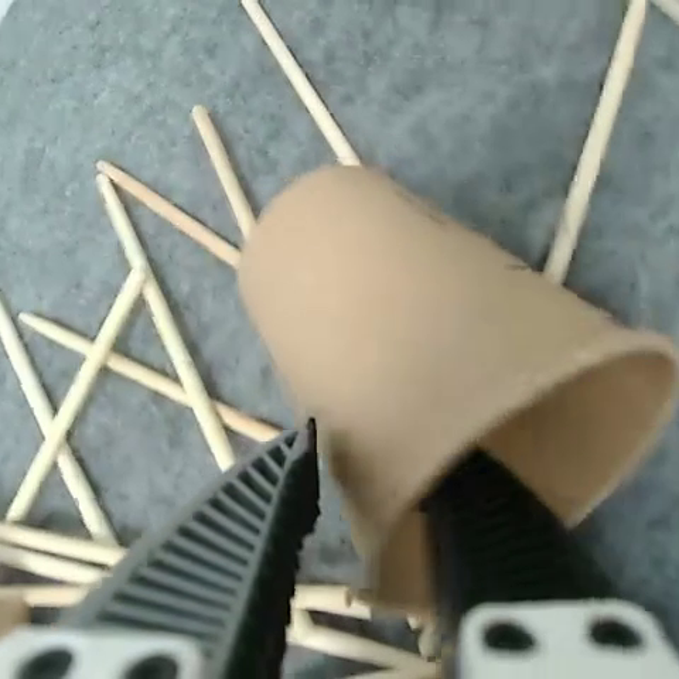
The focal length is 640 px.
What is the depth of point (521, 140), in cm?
19.3
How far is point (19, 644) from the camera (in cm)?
7.1
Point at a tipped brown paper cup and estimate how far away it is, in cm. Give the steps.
Position in the image: (416, 324)
Opposite edges: (351, 515), (503, 250)
Apparent size = sqrt((503 - 351)^2 + (515 - 250)^2) = 305 px
True size: about 6.2 cm
Distance from the camera = focal length * true size / apparent size = 640 * 6.2 / 305 = 13.0 cm
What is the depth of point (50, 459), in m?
0.23
